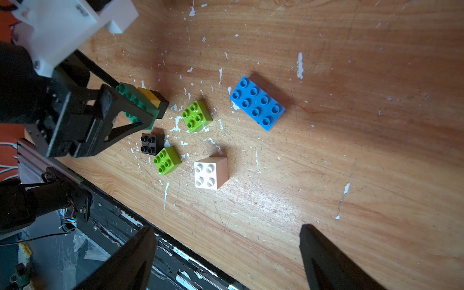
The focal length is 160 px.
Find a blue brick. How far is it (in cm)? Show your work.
Location: (257, 103)
Endpoints: (235, 87), (277, 120)
Size in pixels = √((277 - 235)² + (120 - 87)²) = 53 px
Real size ≈ 6.4 cm
Depth = focal length · real size / size in pixels = 160 · 6.4 / 53 = 19.3 cm
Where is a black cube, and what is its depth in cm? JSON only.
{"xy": [151, 143], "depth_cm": 27.3}
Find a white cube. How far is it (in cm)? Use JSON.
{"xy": [210, 173], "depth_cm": 20.1}
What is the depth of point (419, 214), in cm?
15.9
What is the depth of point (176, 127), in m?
0.269
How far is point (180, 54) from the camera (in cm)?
25.4
